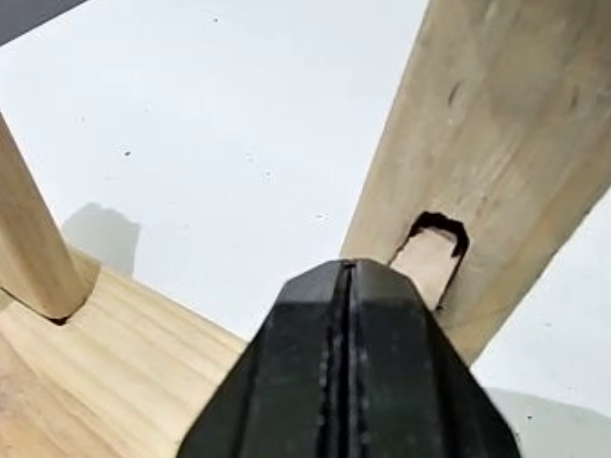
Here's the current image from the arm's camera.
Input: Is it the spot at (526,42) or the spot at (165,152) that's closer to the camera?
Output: The spot at (526,42)
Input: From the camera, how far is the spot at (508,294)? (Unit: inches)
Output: 4.2 inches
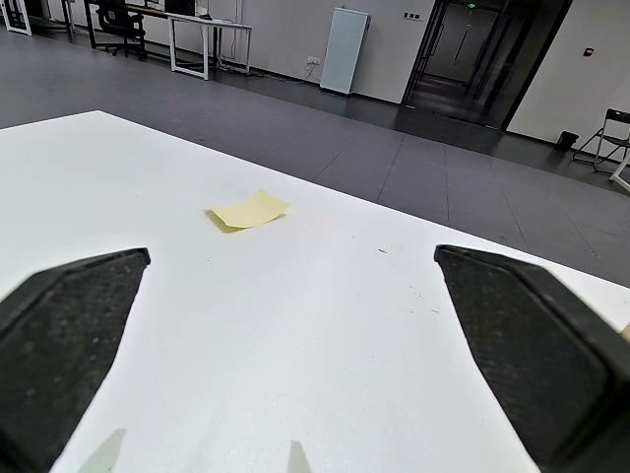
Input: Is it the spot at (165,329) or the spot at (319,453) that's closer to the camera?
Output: The spot at (319,453)
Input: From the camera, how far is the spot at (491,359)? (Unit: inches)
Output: 2.8 inches
